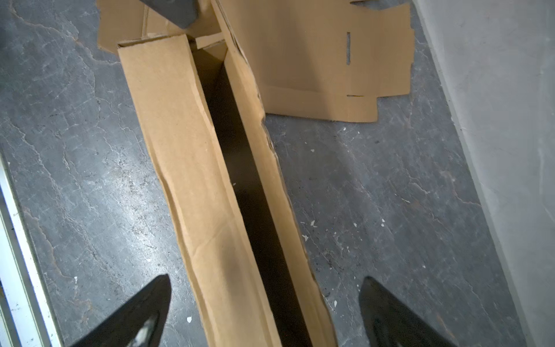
In this image, the depth of the box seen at [192, 180] is roughly 5.4 inches.
Seen from the camera, of pixel [219, 30] and pixel [101, 169] the further one is pixel [101, 169].
Measured from the camera, pixel [358, 74] is 13.6 inches away.
Measured from the camera, pixel [134, 328] is 2.7 inches away.
The depth of pixel [180, 166] is 5.3 inches.
